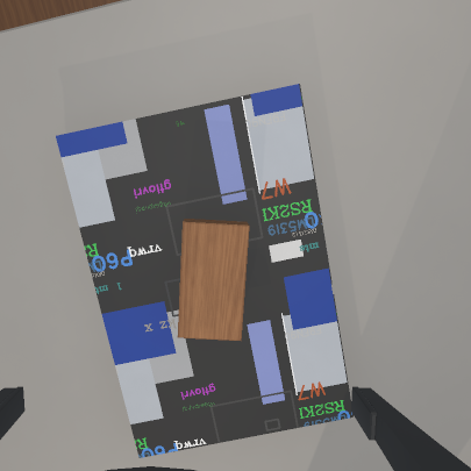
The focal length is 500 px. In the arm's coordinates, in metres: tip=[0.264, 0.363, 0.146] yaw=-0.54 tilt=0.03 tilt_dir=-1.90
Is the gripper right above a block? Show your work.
Block: at (213, 279)
Spot straight below the gripper: (199, 276)
Offset right in the picture ≈ 0.009 m
Offset up in the picture ≈ -0.003 m
Picture right, in the arm's axes = (cos(yaw), sin(yaw)) = (cos(-0.54), sin(-0.54)) = (0.858, -0.514)
Picture up, in the arm's axes = (-sin(yaw), cos(yaw)) = (0.514, 0.858)
Move = offset right × picture right + offset up × picture up = 0.009 × (0.858, -0.514) + (-0.003) × (0.514, 0.858) = (0.006, -0.007) m
Goal = tip + move = (0.264, 0.363) + (0.006, -0.007) = (0.270, 0.356) m
Length of the move = √(0.006² + (-0.007)²) = 0.009 m
Lined up (within 0.02 m)? 0.009 < 0.02, so yes
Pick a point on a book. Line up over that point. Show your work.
Book: at (141, 261)
Spot straight below the gripper: (199, 276)
Offset right in the picture ≈ -0.042 m
Offset up in the picture ≈ 0.005 m
Picture right, in the arm's axes = (cos(yaw), sin(yaw)) = (cos(-0.54), sin(-0.54)) = (0.858, -0.514)
Picture up, in the arm's axes = (-sin(yaw), cos(yaw)) = (0.514, 0.858)
Move = offset right × picture right + offset up × picture up = -0.042 × (0.858, -0.514) + 0.005 × (0.514, 0.858) = (-0.033, 0.026) m
Goal = tip + move = (0.264, 0.363) + (-0.033, 0.026) = (0.231, 0.389) m
Length of the move = √((-0.033)² + 0.026²) = 0.042 m
Lined up before moving (within 0.02 m)? 0.042 ≥ 0.02, so no
